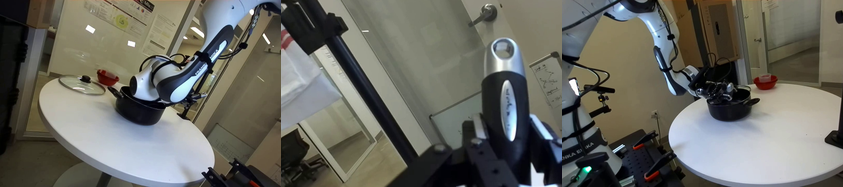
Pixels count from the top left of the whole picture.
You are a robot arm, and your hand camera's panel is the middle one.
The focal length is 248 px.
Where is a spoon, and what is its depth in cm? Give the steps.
Pixel: (506, 105)
Opposite edges: (482, 112), (529, 110)
Size in the image = sqrt((529 - 482)^2 + (112 - 110)^2) = 47 px
Physical size ≈ 2.8 cm
Distance = focal length * physical size / size in the image = 248 * 2.8 / 47 = 14.8 cm
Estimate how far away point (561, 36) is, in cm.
155.5
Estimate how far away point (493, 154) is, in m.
0.115
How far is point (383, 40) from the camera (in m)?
1.611
